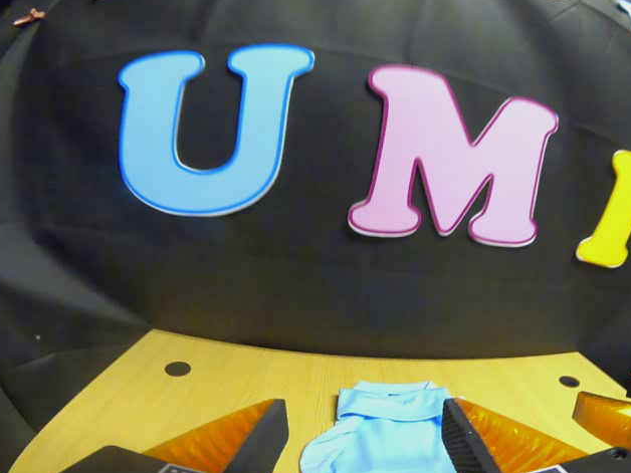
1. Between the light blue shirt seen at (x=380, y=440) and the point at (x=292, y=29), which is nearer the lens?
the light blue shirt seen at (x=380, y=440)
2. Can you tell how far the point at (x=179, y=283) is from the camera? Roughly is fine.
0.58 m
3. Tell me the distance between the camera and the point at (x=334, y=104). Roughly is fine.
0.46 m
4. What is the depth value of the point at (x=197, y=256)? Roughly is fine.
0.55 m
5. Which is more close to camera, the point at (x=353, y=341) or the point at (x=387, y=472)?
the point at (x=387, y=472)
